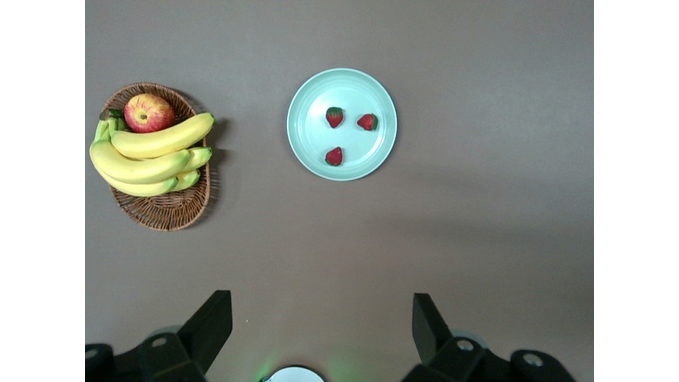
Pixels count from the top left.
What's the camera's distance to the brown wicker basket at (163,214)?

It's roughly 61.8 cm from the lens.

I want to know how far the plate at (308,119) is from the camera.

Estimated at 57.3 cm.

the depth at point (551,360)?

Depth: 9.6 cm.

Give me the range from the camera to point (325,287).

Point (325,287) sits about 65.3 cm away.

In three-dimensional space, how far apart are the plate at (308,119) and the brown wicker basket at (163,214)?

Close to 34.9 cm.

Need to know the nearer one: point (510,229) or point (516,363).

That would be point (516,363).

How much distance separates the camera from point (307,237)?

It's about 63.0 cm away.

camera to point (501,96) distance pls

Its depth is about 55.6 cm.

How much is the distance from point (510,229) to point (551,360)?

It comes to 57.9 cm.

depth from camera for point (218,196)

Depth: 62.0 cm.

